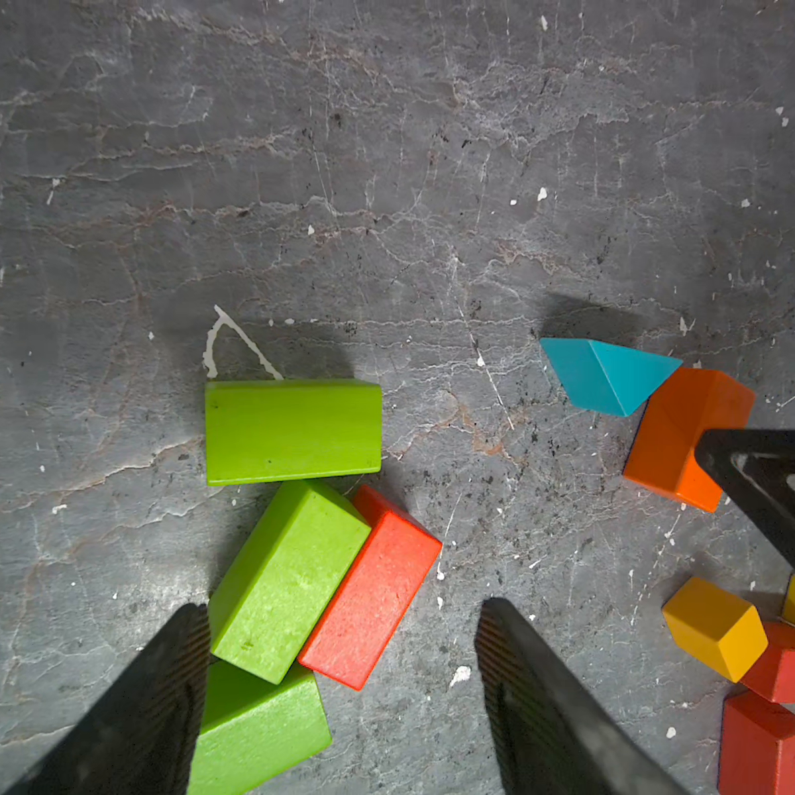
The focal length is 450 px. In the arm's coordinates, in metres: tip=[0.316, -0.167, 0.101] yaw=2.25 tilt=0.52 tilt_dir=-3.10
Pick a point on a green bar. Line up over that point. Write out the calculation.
Green bar: at (288, 578)
Where the gripper would land: (288, 533)
Error right in the image: about 0.000 m
Error up in the image: about -0.014 m
Image right, in the arm's axes = (cos(yaw), sin(yaw)) = (cos(2.25), sin(2.25)) = (-0.628, 0.778)
Image up, in the arm's axes = (-sin(yaw), cos(yaw)) = (-0.778, -0.628)
Move = error right * image right + error up * image up = 0.000 * (-0.628, 0.778) + (-0.014) * (-0.778, -0.628) = (0.011, 0.009) m
Goal = tip + move = (0.316, -0.167) + (0.011, 0.009) = (0.327, -0.158) m
Length of the move = sqrt(0.011^2 + 0.009^2) = 0.014 m
Already lined up (within 0.02 m)? 0.014 < 0.02, so yes
